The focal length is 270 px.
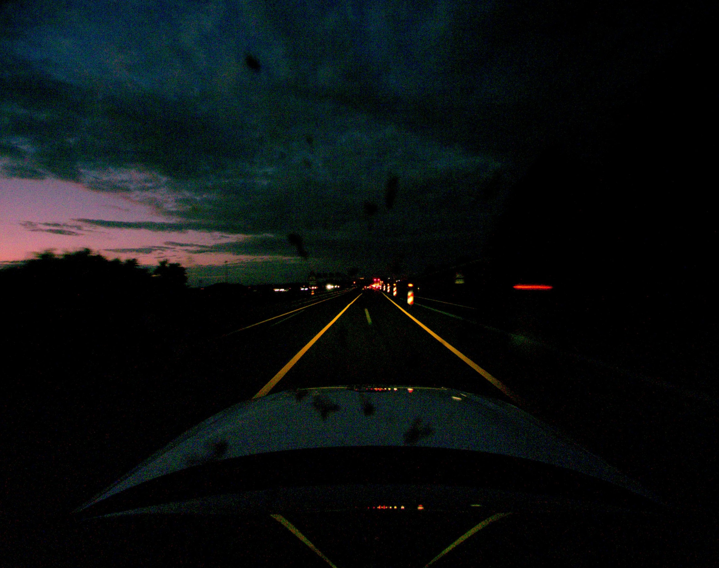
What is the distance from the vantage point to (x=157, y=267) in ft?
187

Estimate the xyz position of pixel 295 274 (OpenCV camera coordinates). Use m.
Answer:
(-7.07, -0.83, 27.38)

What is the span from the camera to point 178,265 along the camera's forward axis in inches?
2252

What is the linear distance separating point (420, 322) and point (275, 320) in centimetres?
605

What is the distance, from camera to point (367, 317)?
1211 cm

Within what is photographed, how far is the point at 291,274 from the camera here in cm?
2724

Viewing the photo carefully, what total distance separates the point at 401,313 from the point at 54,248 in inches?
2065

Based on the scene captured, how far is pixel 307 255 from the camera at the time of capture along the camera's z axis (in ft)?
90.9

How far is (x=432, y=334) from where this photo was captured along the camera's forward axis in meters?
7.82

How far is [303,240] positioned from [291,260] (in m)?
2.40

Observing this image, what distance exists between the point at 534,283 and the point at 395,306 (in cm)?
1022

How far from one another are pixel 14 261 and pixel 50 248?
12.6 meters

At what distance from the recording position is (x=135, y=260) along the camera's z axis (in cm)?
5574

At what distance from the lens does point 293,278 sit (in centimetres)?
2735

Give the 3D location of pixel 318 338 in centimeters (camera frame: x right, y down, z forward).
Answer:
(-129, 156, 752)

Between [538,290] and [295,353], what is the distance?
18068 mm

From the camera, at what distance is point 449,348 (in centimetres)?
633

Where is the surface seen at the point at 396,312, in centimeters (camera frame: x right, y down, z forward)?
(168, 155, 1412)
